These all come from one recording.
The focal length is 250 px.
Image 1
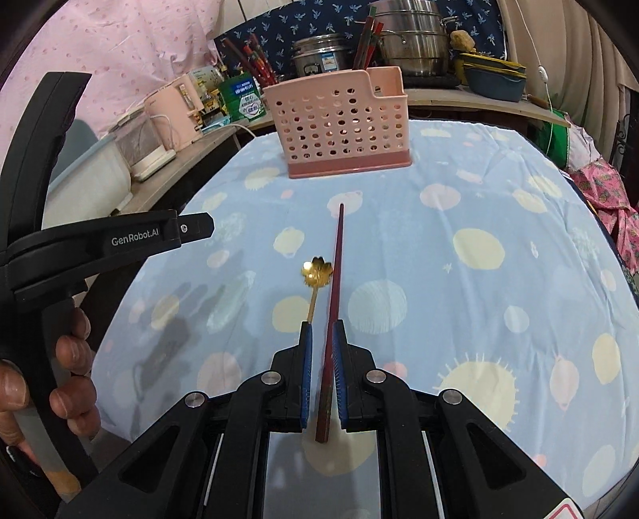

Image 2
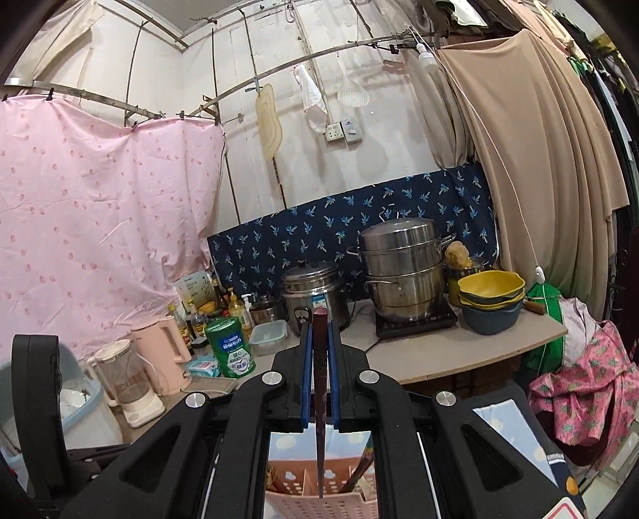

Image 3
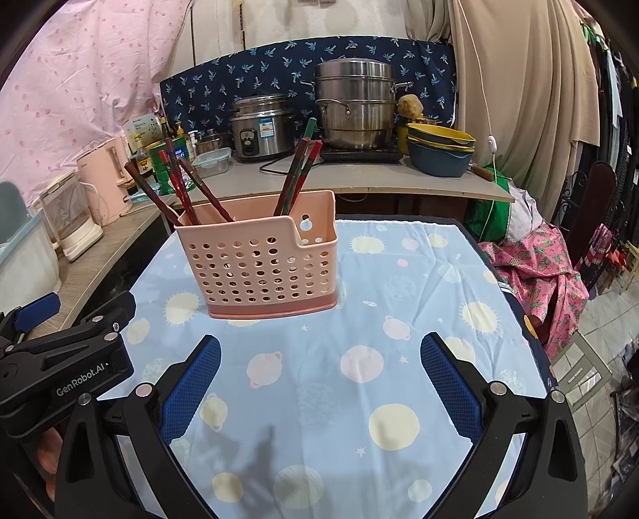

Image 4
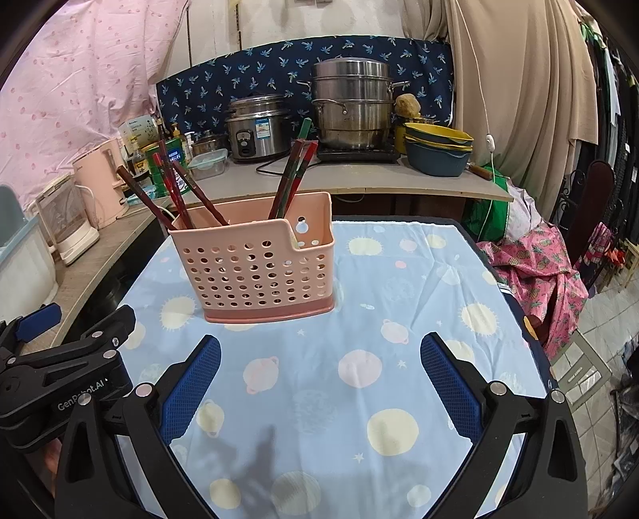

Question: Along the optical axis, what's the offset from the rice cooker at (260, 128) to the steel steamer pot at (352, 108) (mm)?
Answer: -119 millimetres

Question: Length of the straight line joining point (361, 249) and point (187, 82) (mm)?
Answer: 1197 millimetres

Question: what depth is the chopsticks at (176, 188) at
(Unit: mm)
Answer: 241 millimetres

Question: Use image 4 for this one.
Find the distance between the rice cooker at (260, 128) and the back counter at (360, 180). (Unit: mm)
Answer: 429 millimetres

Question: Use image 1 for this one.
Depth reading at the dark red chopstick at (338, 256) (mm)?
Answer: 230 millimetres

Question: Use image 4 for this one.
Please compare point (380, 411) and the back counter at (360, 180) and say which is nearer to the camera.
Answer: point (380, 411)

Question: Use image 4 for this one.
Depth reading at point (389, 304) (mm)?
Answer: 332 millimetres

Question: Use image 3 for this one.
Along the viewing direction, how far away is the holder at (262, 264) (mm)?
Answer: 274 millimetres

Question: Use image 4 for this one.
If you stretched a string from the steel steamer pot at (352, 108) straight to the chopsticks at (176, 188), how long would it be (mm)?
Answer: 627 millimetres

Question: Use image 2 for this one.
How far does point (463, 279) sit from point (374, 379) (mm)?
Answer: 814 millimetres

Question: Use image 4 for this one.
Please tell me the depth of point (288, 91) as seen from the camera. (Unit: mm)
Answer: 897 millimetres

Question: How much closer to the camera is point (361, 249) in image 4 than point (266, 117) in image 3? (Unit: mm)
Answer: 320 millimetres

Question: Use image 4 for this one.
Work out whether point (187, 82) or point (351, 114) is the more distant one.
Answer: point (187, 82)

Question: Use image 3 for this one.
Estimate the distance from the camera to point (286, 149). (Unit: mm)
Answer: 881 millimetres

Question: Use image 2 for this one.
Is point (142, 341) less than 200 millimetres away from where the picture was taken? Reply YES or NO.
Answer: NO

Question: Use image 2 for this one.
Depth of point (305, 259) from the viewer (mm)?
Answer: 1176 millimetres

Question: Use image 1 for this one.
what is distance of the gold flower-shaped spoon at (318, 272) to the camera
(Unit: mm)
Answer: 215 millimetres

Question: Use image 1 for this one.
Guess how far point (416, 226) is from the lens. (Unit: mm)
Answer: 231 millimetres

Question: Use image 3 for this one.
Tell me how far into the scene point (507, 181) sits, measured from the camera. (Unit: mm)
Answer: 750 millimetres

